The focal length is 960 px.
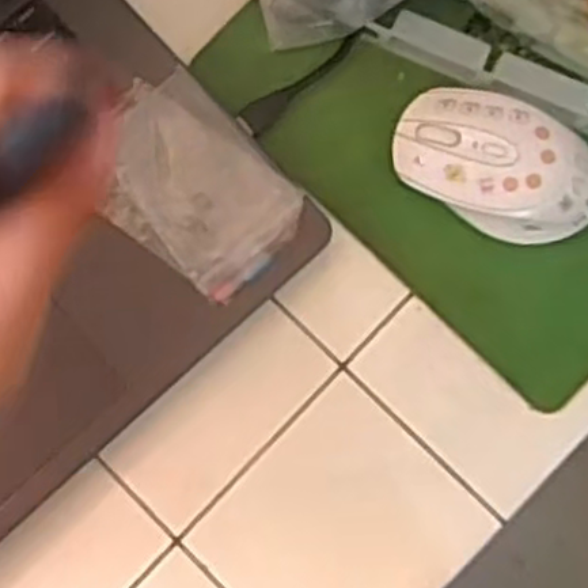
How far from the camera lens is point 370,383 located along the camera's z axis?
50.7 centimetres

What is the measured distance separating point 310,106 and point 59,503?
0.239 metres

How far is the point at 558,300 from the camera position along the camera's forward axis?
508 mm

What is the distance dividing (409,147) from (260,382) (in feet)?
0.462

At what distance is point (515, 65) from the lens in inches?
19.86

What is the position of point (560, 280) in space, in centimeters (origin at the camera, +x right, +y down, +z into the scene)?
(12.9, -0.9, 50.6)

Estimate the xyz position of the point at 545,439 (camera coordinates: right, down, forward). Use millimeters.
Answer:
(120, 68, 511)

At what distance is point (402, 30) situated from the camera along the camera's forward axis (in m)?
0.494

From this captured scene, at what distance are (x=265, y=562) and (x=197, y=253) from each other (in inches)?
6.14

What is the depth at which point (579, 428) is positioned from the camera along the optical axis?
1.679 feet

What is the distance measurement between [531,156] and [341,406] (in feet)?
0.506

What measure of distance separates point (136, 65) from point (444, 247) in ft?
0.597

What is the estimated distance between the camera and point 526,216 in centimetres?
48.8

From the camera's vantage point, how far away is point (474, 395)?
51.0 centimetres

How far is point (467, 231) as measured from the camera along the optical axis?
0.503 meters

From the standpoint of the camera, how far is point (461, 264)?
50.6 centimetres

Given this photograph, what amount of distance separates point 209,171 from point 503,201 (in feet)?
0.463

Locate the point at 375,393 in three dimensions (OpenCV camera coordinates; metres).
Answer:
(0.039, 0.048, 0.507)
